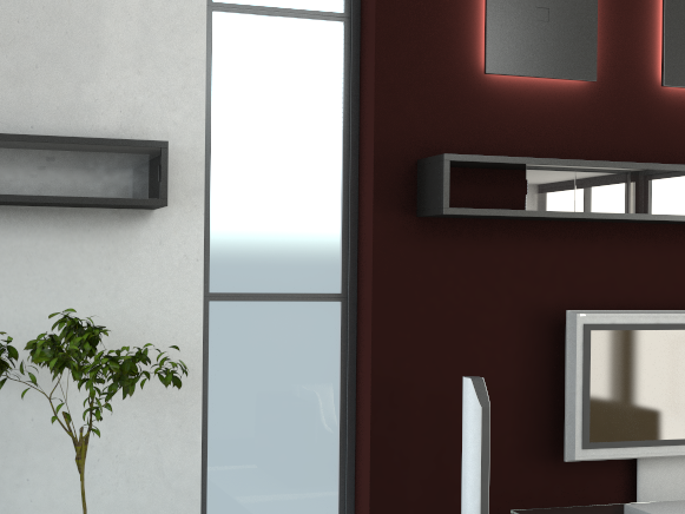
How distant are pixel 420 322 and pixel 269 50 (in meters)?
1.64

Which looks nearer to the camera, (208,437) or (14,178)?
(14,178)

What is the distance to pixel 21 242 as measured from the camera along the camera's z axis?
4.81 meters

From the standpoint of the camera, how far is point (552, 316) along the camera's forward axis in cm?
585

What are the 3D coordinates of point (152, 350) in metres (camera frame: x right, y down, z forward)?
(-0.92, 0.46, 5.03)

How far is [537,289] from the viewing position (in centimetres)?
581

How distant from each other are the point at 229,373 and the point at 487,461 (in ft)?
4.50

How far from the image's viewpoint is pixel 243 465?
5419 millimetres

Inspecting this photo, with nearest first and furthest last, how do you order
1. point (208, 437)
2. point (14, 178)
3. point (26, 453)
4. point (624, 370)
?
1. point (14, 178)
2. point (26, 453)
3. point (208, 437)
4. point (624, 370)

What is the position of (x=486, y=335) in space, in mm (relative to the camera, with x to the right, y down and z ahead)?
(766, 421, 5699)

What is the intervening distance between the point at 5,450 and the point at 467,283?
99.5 inches

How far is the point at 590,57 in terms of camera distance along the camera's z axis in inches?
232

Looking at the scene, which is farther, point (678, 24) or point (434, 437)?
point (678, 24)

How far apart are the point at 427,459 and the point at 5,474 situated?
217 cm

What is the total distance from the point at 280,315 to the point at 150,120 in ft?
4.04

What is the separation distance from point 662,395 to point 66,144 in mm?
3459

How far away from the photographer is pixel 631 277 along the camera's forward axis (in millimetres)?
6034

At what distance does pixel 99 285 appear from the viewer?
16.2ft

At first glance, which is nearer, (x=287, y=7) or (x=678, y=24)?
(x=287, y=7)

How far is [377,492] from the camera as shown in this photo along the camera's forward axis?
546 cm

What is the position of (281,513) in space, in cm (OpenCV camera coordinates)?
(-32, 135, 549)

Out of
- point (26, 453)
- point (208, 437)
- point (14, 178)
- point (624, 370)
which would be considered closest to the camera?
point (14, 178)

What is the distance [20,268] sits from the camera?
4.80m
